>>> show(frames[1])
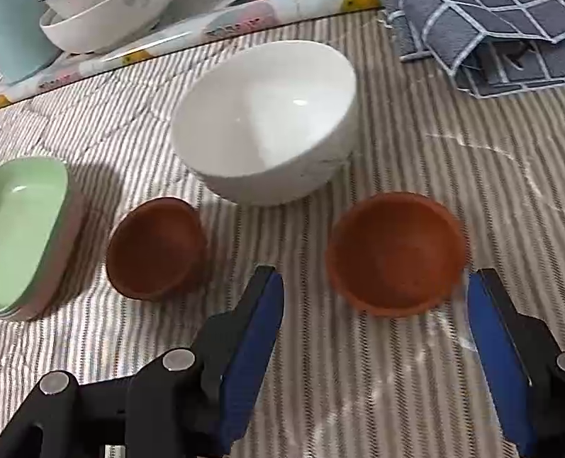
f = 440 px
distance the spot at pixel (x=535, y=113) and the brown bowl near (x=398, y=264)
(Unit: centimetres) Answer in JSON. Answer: {"result_cm": 15.7}
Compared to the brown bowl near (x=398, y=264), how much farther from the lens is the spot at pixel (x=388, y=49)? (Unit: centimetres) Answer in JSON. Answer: {"result_cm": 10.8}
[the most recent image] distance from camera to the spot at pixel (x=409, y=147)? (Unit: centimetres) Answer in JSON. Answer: {"result_cm": 28.2}
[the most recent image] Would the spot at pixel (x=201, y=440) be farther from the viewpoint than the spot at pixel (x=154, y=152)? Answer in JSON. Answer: {"result": false}
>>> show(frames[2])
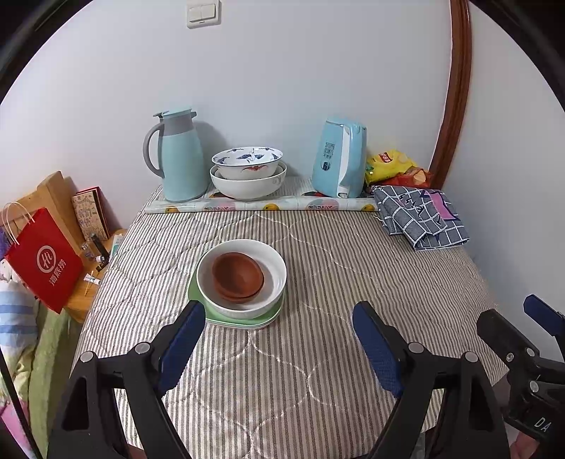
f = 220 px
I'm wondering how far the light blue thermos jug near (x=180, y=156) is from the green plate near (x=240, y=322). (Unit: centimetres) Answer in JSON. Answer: {"result_cm": 41.7}
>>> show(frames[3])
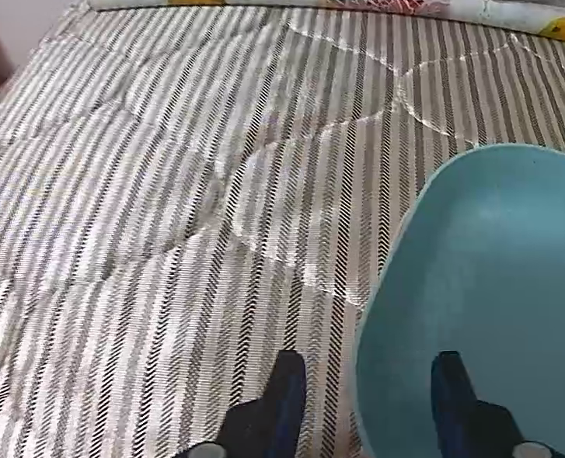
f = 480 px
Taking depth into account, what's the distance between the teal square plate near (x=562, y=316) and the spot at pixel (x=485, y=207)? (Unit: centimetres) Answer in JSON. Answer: {"result_cm": 4.8}
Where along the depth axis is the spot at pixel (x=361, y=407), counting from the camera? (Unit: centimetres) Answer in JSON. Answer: {"result_cm": 11.2}
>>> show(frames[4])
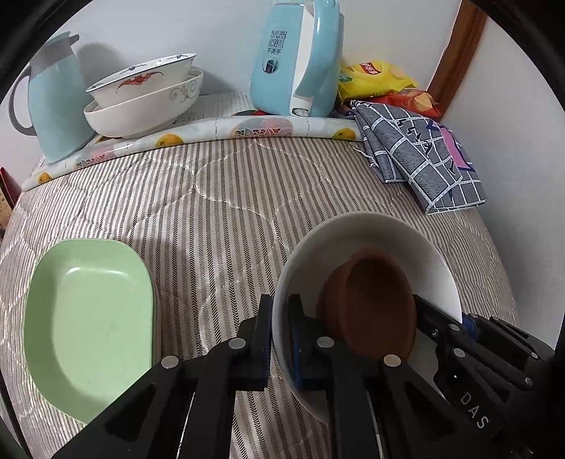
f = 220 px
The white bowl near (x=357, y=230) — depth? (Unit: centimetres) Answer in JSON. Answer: {"result_cm": 12.6}
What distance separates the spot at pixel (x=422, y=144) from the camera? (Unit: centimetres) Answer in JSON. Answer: {"result_cm": 26.8}
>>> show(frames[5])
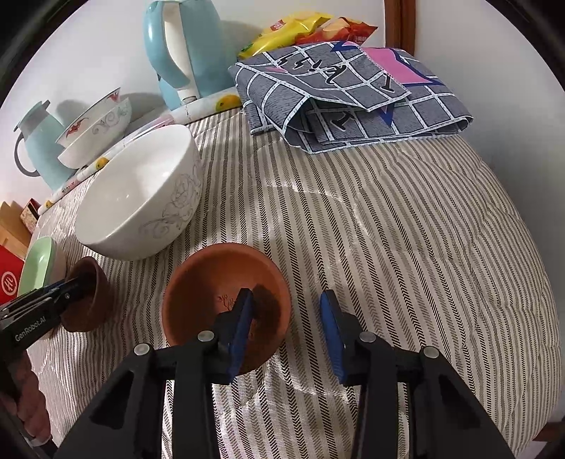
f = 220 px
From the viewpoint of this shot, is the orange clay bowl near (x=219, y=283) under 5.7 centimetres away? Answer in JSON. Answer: {"result": false}
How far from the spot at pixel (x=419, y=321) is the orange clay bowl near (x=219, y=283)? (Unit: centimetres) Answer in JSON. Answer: {"result_cm": 12.4}
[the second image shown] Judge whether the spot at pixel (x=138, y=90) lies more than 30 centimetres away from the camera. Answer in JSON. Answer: {"result": true}
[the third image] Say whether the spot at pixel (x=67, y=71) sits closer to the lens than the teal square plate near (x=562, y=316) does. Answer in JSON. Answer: {"result": false}
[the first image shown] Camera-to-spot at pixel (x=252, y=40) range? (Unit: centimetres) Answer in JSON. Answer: {"result_cm": 40.6}
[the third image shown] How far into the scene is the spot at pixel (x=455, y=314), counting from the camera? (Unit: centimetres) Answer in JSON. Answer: {"result_cm": 14.2}
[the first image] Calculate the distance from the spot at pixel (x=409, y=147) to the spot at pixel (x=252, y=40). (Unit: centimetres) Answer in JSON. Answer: {"result_cm": 21.8}
